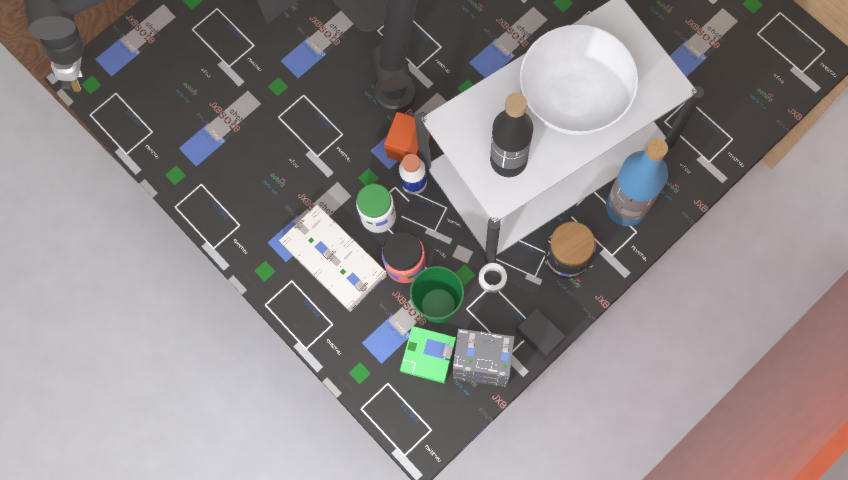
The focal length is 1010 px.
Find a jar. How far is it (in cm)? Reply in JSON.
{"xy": [570, 250], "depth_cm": 170.1}
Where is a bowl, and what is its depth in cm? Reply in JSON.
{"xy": [578, 79], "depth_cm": 163.7}
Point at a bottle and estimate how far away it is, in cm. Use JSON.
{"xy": [638, 184], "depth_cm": 162.3}
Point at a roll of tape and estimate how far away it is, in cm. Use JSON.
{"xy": [499, 271], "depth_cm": 178.7}
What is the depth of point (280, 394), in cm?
236.8
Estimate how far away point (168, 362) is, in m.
2.40
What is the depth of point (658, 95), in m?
1.63
